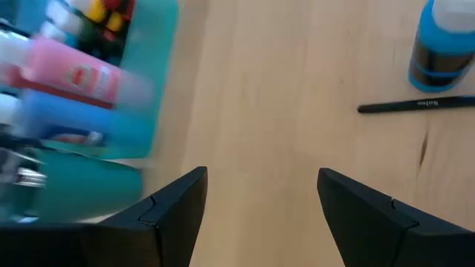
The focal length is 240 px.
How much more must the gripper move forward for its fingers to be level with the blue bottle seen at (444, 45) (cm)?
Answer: Roughly 3.4 cm.
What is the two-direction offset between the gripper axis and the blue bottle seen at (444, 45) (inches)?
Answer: The gripper should go 3.7 in to the right and 2.3 in up.
